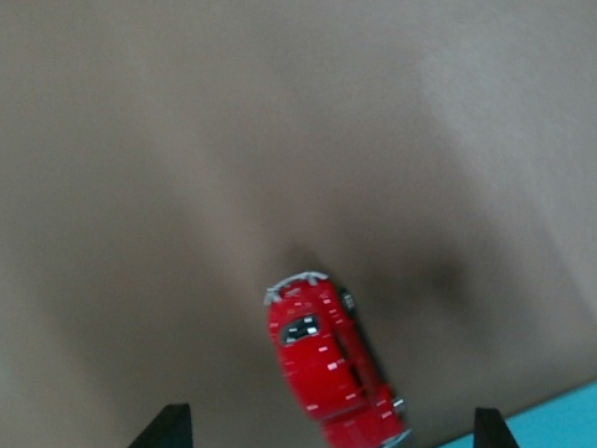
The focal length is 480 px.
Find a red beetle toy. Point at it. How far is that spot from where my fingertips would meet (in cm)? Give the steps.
Where the fingertips would meet: at (337, 420), depth ≈ 16.4 cm
Red beetle toy: at (332, 366), depth ≈ 24.4 cm
Forward = object depth - fingertip depth = 24.4 - 16.4 = 8.0 cm
Right of the fingertips ≈ -0.8 cm
Down from the fingertips ≈ 0.2 cm
Straight-line distance = sqrt(forward^2 + right^2 + down^2) = sqrt(8.0^2 + (-0.8)^2 + 0.2^2) = 8.0 cm
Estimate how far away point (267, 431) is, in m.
0.302
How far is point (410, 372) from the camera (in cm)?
28.1
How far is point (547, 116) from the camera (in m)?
0.241
